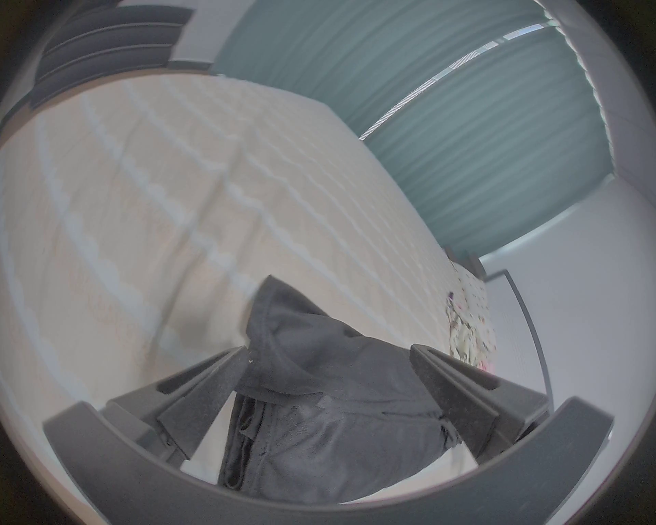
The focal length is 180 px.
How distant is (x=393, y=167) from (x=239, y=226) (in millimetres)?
1561

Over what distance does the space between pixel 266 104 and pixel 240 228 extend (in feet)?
1.369

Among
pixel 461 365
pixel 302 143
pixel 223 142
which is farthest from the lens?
pixel 302 143

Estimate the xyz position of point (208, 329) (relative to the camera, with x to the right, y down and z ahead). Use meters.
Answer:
(-0.092, 0.052, 0.117)

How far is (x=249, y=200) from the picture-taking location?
197 mm

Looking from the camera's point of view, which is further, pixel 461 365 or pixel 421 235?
pixel 421 235

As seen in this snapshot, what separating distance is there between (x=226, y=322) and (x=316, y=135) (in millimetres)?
550

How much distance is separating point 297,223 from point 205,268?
0.448ft

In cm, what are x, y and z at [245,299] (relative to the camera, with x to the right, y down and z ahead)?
(-7.4, 3.3, 14.9)

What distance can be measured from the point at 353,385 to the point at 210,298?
0.172 meters

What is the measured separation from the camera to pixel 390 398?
0.199 meters

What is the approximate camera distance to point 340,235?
0.989 ft

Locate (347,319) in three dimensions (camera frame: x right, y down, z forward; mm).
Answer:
(27, 75, 230)

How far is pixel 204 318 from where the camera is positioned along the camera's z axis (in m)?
0.118

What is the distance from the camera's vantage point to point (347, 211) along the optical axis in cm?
35.9

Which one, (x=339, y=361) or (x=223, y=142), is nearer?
(x=339, y=361)

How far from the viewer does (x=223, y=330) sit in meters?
0.125

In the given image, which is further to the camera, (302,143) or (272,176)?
(302,143)

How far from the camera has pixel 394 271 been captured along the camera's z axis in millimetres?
395

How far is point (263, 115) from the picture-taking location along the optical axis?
0.312m

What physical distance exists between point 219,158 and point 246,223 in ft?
0.348

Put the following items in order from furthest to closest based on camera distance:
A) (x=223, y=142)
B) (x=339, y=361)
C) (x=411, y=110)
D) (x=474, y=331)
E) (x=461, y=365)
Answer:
(x=411, y=110) > (x=474, y=331) > (x=223, y=142) > (x=339, y=361) > (x=461, y=365)

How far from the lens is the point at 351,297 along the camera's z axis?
0.254 metres
